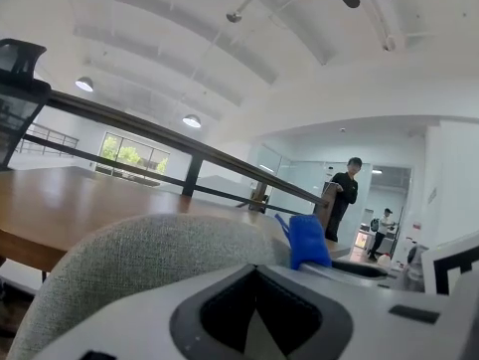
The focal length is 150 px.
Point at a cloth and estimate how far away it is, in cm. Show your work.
Location: (306, 241)
Edges: (289, 245), (323, 234)
Size in pixels = √((323 - 289)² + (245 - 234)²) = 36 px
Physical size ≈ 4.3 cm
Depth = focal length × physical size / size in pixels = 150 × 4.3 / 36 = 17.9 cm
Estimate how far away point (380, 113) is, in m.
1.354
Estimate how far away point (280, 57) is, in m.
2.430
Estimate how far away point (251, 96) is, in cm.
385.0
